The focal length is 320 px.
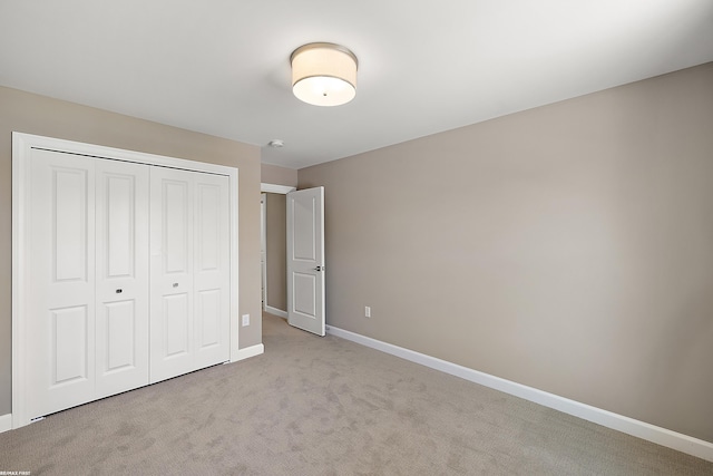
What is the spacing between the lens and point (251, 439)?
211 centimetres

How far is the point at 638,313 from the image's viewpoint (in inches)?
85.3

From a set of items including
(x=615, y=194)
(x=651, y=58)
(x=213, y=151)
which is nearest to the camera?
(x=651, y=58)

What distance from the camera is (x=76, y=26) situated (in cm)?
161

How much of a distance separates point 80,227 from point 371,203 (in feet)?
9.01

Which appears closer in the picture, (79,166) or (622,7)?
(622,7)

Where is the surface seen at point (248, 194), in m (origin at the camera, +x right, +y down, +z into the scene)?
(-1.20, -0.49, 3.58)

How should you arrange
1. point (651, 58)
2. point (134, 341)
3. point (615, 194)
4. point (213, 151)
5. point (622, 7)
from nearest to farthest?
point (622, 7) → point (651, 58) → point (615, 194) → point (134, 341) → point (213, 151)

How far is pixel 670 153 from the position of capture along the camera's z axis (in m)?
2.06

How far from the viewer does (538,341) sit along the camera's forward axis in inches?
103

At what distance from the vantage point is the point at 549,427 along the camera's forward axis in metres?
2.26

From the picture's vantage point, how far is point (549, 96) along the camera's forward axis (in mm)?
2406

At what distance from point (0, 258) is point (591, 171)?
166 inches

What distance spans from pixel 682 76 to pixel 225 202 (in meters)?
3.75

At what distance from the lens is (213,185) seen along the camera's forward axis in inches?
129

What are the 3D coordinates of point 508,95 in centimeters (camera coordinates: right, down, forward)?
(114, -107, 239)

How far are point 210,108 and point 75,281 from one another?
172 cm

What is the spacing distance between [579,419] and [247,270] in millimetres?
3252

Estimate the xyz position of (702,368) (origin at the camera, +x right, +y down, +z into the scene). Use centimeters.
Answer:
(211, 80, 195)

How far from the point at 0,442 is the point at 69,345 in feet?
2.10

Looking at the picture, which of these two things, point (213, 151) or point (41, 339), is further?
point (213, 151)

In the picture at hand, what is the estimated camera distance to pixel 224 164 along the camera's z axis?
339 cm

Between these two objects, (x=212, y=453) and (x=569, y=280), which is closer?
(x=212, y=453)
